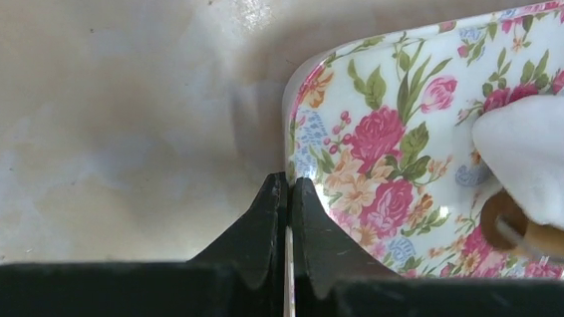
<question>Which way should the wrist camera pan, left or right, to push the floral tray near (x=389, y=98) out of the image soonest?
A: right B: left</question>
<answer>B</answer>
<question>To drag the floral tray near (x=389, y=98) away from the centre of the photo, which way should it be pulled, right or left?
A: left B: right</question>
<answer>B</answer>
